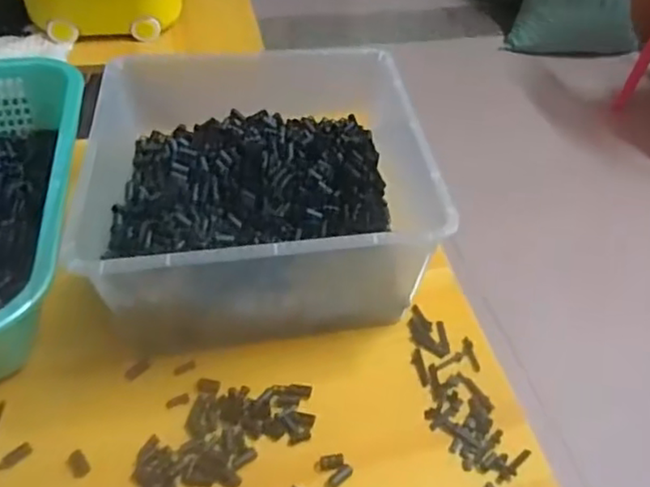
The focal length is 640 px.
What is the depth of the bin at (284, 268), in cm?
64.4
